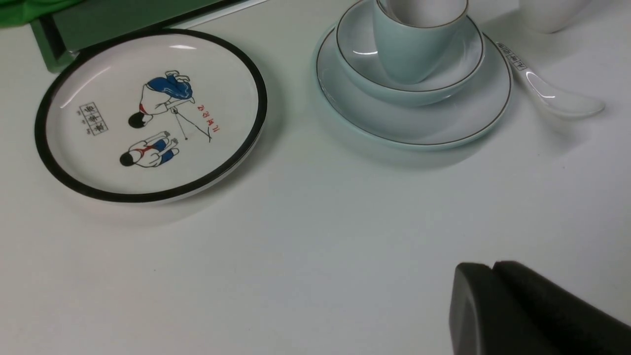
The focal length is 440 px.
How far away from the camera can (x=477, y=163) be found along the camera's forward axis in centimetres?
38.0

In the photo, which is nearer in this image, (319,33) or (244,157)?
(244,157)

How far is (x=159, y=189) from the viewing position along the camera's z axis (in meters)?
0.354

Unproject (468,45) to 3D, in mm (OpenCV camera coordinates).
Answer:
(134, -122, 394)

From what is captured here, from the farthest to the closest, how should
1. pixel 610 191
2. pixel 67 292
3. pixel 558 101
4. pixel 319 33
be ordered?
pixel 319 33 → pixel 558 101 → pixel 610 191 → pixel 67 292

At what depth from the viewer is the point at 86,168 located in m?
0.360

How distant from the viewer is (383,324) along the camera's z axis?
1.010 ft

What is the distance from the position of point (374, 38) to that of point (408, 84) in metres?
0.055

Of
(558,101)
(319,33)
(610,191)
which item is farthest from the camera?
(319,33)

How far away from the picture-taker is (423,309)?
314 mm

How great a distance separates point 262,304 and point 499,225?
0.192 meters

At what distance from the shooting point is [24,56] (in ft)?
1.431

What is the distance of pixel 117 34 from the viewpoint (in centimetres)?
45.1

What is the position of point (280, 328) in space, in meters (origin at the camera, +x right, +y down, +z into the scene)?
(-0.025, 0.099, 0.305)

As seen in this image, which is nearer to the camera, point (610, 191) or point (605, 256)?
point (605, 256)

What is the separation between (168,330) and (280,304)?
0.254 ft

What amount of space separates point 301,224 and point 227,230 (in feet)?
0.188

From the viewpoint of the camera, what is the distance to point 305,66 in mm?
437

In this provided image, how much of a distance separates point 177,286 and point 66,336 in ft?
0.252

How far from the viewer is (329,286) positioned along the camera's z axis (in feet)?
1.055

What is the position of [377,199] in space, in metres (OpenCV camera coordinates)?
(0.049, 0.013, 0.360)

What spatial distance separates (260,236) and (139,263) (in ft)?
0.292

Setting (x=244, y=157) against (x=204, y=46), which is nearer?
(x=244, y=157)
